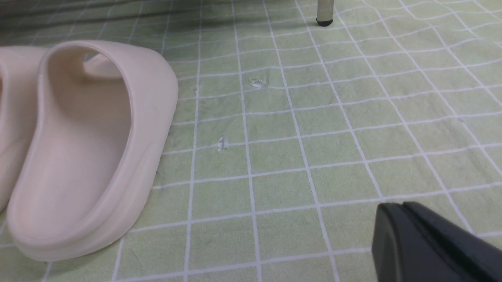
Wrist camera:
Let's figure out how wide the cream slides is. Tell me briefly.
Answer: About 10.0 centimetres.
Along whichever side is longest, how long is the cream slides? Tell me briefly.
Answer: Estimated 18.9 centimetres.
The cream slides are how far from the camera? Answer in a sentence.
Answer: I'd say 31.6 centimetres.
